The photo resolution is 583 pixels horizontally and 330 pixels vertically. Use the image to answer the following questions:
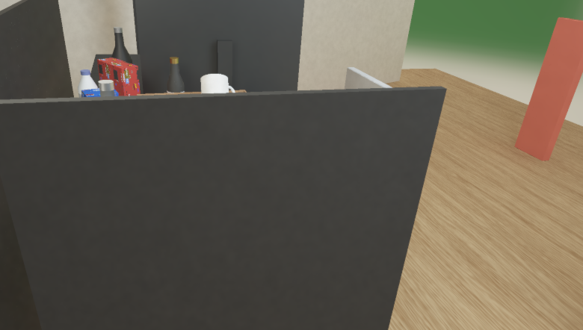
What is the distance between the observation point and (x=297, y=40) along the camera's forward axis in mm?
1650

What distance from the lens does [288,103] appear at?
798 mm

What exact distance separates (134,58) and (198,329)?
1.859m

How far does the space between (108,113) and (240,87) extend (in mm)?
1003

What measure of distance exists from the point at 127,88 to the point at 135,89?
0.104ft

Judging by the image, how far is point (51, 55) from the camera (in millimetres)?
1948

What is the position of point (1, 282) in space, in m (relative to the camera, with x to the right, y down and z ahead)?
(-0.726, 0.294, 1.037)

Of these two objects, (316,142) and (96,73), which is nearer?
(316,142)

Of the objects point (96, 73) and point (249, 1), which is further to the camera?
point (96, 73)

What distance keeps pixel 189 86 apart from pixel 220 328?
95.0 cm

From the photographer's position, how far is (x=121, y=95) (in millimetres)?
1440

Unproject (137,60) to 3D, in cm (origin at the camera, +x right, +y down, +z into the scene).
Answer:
(-86.0, -58.4, 235.1)

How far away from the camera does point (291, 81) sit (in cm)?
171.7

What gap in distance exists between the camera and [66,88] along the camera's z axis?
2248mm

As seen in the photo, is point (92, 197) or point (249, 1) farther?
point (249, 1)

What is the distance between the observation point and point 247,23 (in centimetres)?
156.9

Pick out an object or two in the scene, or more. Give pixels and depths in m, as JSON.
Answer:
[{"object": "monitor", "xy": [220, 38], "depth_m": 1.565}]

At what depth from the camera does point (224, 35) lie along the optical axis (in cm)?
156.4
